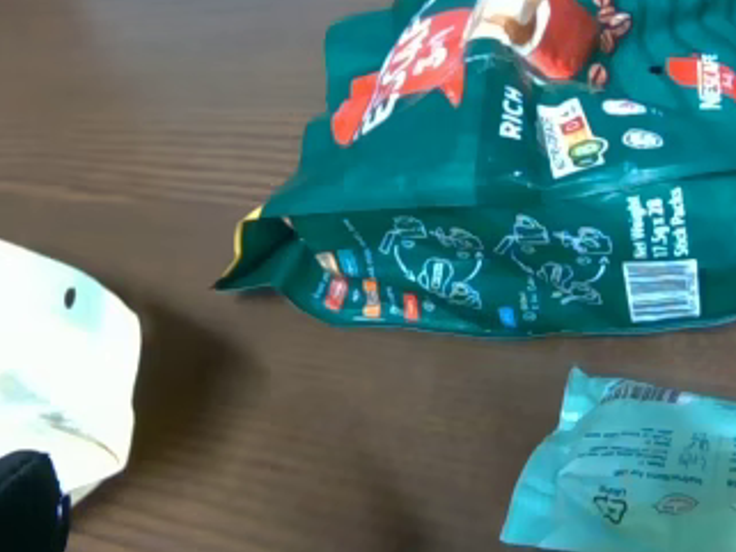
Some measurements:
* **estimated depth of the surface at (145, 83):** 47 centimeters
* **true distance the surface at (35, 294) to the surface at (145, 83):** 22 centimeters
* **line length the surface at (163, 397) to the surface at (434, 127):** 15 centimeters
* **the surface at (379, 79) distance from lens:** 32 centimeters
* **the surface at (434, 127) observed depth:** 25 centimeters
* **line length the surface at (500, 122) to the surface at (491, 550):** 14 centimeters
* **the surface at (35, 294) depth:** 29 centimeters
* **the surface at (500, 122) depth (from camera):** 24 centimeters
